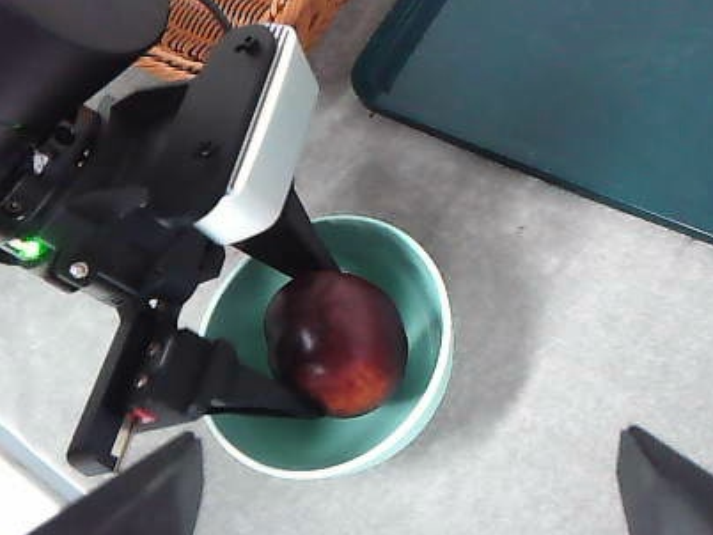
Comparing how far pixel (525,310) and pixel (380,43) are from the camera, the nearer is pixel (525,310).
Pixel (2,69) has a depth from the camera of 19.9 centimetres.
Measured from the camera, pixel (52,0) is 19.3 centimetres away.
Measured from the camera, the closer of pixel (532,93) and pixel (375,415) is pixel (375,415).
